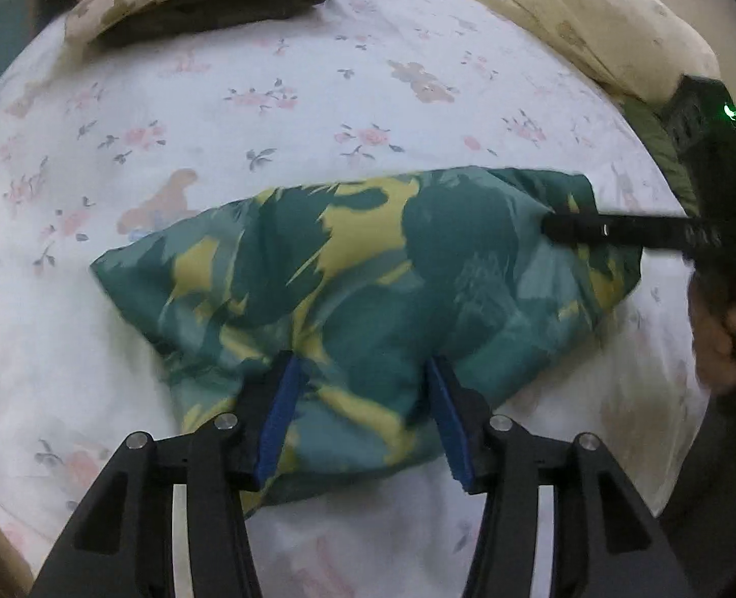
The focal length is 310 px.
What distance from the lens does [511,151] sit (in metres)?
0.22

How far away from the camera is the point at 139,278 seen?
0.309ft

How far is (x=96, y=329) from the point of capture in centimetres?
10.1

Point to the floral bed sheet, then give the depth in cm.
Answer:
(267, 110), 17.3 cm

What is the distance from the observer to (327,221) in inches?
4.67

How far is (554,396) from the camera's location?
153mm

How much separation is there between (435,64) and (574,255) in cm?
23.9

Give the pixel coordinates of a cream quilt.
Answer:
(588, 18)

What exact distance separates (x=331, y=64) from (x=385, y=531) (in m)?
0.32

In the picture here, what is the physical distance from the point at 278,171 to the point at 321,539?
18.1 cm

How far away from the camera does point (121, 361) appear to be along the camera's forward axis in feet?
0.33

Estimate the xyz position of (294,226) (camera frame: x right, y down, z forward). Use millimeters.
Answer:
(-28, -28, 117)

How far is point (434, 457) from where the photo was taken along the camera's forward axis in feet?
0.40

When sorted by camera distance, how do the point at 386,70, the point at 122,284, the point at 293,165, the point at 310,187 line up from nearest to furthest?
the point at 122,284, the point at 310,187, the point at 293,165, the point at 386,70

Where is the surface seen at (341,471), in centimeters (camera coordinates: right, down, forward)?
(-0.9, 6.3, 10.2)

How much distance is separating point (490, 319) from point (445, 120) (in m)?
0.17

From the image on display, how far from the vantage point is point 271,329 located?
0.370ft

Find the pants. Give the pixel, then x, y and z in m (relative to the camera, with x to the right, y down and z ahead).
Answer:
[374,283], at (0.003, -0.006, 0.121)

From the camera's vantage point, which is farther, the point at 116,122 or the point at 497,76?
the point at 497,76

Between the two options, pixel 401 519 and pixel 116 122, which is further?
pixel 116 122
